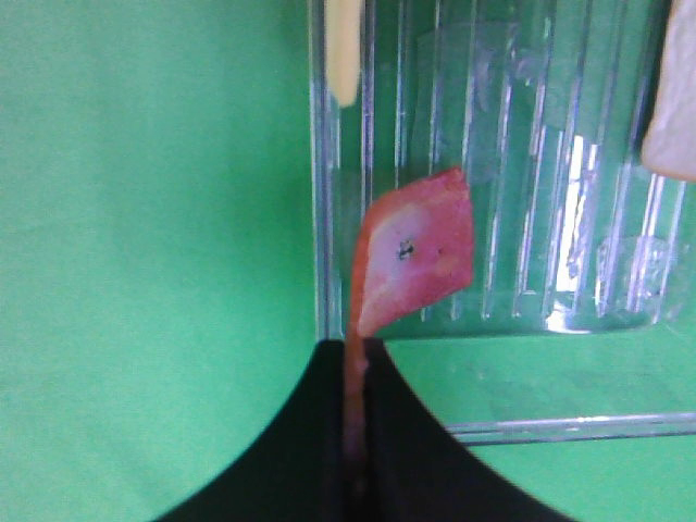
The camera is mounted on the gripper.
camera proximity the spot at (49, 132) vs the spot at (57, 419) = spot at (49, 132)
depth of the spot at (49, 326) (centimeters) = 18.5
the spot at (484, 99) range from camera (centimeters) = 17.1
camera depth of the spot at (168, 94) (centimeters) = 16.4
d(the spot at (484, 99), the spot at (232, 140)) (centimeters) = 8.1
